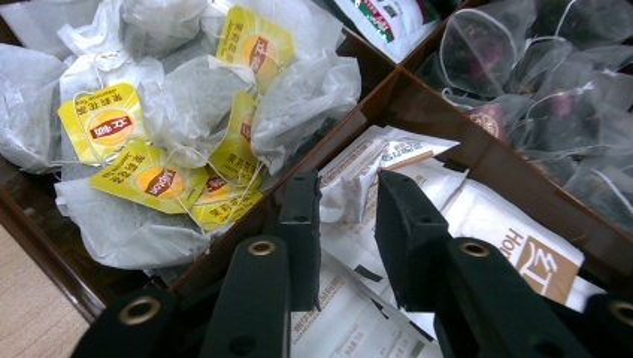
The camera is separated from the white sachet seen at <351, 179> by 11.6 centimeters.
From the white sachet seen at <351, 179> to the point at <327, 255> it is 3.1 centimeters.
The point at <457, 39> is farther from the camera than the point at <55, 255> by 5.2 centimeters.
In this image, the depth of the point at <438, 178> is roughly 14.0 centimeters.
